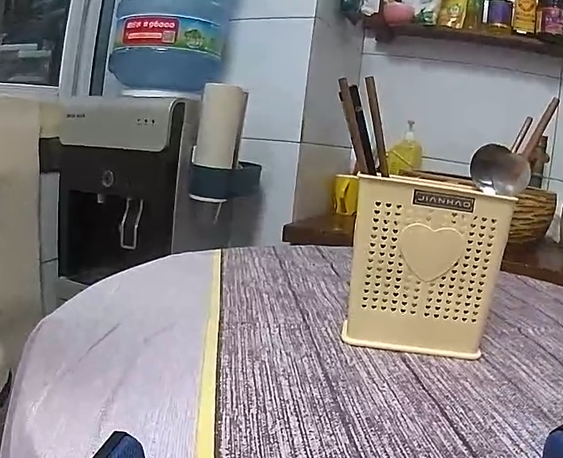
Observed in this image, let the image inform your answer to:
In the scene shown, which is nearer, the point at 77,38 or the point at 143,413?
the point at 143,413

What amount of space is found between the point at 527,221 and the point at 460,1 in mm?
676

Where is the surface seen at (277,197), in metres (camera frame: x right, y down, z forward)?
(-0.009, -0.072, 1.153)

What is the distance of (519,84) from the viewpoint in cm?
124.9

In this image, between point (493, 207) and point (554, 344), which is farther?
point (554, 344)

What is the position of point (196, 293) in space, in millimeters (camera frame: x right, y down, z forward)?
(-96, 70, 548)

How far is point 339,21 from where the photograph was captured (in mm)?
1201

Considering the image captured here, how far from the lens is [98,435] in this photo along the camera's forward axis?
265 mm

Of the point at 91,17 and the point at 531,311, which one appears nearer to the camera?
the point at 531,311

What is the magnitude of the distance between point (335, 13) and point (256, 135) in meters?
0.378

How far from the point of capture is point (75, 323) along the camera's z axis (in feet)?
1.392

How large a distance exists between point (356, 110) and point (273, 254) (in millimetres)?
386

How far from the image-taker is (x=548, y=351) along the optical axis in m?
0.443

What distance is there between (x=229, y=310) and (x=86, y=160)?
66.2cm

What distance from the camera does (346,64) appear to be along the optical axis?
4.309 feet

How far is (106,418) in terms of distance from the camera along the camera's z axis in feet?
0.931

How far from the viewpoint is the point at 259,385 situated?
0.348 metres

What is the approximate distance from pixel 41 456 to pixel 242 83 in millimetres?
1033

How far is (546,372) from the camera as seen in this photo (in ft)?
1.290

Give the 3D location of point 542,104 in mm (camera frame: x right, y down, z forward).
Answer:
(720, -374, 1230)

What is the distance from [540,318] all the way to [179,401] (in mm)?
458

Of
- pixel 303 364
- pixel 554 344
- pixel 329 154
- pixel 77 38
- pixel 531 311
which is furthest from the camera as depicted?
pixel 329 154

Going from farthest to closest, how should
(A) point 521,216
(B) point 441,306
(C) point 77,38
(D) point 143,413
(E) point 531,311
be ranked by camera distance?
(C) point 77,38 > (A) point 521,216 > (E) point 531,311 > (B) point 441,306 > (D) point 143,413
